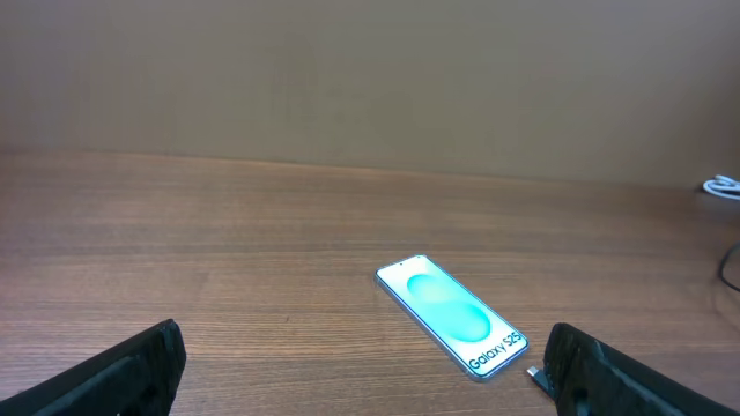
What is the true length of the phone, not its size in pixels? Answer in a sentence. The estimate for the length of the phone is 14.3cm.
